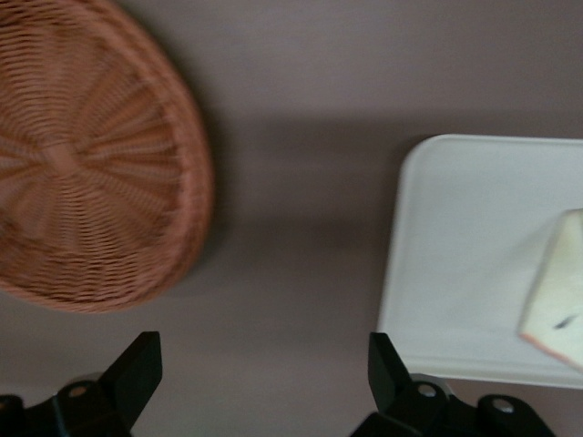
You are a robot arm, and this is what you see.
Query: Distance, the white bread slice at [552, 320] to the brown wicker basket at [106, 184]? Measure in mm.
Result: about 459mm
